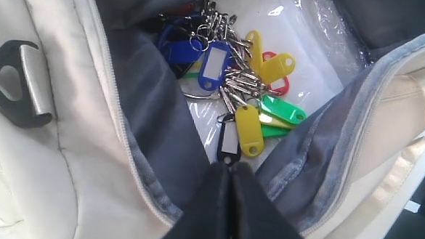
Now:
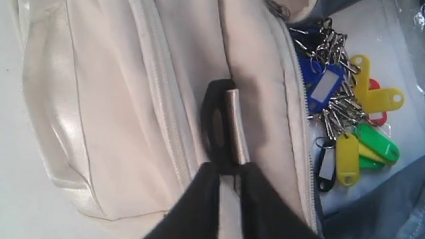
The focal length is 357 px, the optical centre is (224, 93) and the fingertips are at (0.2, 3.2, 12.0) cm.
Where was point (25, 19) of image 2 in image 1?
out of view
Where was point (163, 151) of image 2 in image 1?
out of view
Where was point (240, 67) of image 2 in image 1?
[42, 31]
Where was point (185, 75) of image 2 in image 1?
out of view
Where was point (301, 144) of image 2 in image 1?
[107, 90]
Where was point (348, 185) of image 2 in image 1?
[254, 155]
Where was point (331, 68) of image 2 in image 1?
[215, 45]
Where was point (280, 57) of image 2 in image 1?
[77, 15]
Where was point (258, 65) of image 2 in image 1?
[55, 24]
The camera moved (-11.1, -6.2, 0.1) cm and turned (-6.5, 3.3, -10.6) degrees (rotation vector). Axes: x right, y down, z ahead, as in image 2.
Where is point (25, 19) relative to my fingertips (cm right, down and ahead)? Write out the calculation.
In image 1: out of view, so can't triangulate
Estimated depth ≈ 28.3 cm
Right of the camera ≈ -15.6 cm
Down from the camera ≈ -5.8 cm
From the fingertips = (right, down, depth) - fingertips = (-15.6, -5.8, 28.3) - (0.2, 3.2, 12.0) = (-15.8, -9.0, 16.3) cm
Between the fingers? no
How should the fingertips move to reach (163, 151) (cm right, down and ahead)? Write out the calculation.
In image 1: out of view, so can't triangulate
Estimated depth ≈ 17.3 cm
Right of the camera = (x - centre x) · depth / focal length = (163 - 224) · 17.3 / 357 = -3.0 cm
Down from the camera = (y - centre y) · depth / focal length = (151 - 93) · 17.3 / 357 = 2.8 cm
From the fingertips = (right, down, depth) - fingertips = (-3.0, 2.8, 17.3) - (0.2, 3.2, 12.0) = (-3.2, -0.4, 5.3) cm
Between the fingers? no
